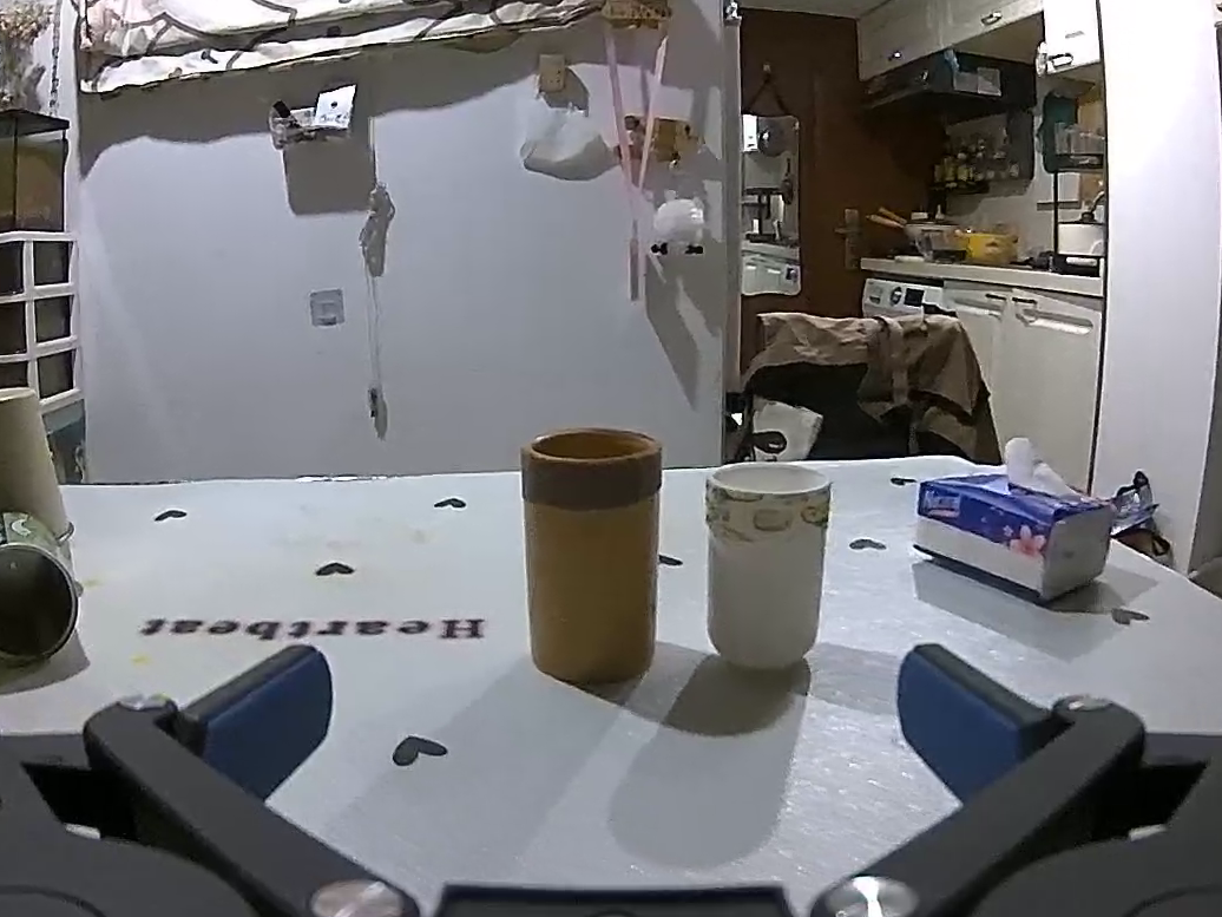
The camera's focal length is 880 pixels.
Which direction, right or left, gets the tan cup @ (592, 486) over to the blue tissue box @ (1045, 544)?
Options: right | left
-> right
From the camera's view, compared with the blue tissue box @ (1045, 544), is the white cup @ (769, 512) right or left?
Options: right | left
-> left
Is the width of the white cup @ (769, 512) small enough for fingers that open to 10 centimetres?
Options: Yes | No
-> Yes
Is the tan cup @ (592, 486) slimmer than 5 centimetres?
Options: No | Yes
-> No
